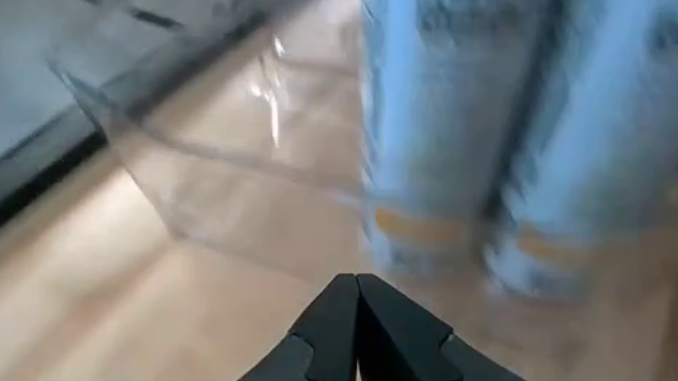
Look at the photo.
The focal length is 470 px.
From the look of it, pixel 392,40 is 6 inches from the camera.
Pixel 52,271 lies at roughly 9 inches from the camera.
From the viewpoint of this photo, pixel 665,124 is 5 inches away.
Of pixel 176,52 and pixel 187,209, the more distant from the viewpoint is pixel 176,52.
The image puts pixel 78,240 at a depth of 10 inches.
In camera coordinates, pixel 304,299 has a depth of 9 inches.
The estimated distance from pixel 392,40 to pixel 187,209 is 7 inches.
